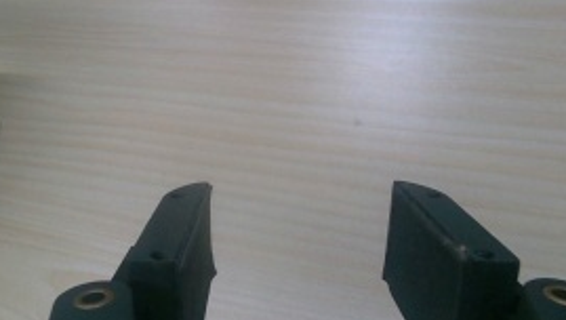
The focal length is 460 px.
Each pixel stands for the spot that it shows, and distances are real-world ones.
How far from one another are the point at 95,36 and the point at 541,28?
28.5 centimetres

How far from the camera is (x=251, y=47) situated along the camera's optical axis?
0.958 feet

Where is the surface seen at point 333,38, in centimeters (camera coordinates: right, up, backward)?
(3.0, 7.4, -28.6)

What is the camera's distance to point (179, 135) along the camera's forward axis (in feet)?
0.814

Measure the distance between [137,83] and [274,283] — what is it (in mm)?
164

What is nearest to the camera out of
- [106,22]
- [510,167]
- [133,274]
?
[133,274]

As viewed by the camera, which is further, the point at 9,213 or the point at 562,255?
the point at 9,213

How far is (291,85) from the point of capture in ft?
0.864

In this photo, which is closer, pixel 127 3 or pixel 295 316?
pixel 295 316

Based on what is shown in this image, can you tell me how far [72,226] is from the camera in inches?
8.57

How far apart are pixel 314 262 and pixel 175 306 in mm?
124

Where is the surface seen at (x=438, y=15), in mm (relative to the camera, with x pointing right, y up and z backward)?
(94, 87, -287)

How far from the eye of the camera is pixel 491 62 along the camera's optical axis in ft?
0.834

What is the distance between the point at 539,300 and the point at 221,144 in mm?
189

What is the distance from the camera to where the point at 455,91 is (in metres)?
0.243

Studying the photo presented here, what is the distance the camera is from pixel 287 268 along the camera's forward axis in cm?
18.9

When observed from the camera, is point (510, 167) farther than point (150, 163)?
No

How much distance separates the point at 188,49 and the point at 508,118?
0.192 metres

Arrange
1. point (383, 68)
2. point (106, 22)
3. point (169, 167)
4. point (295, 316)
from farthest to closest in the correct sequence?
point (106, 22) > point (383, 68) > point (169, 167) > point (295, 316)

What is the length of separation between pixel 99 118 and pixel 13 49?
12.5cm

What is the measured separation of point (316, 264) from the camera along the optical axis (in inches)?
7.43

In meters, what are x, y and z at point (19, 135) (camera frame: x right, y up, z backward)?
(-0.158, 0.015, -0.267)

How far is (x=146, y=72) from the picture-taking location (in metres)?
0.290
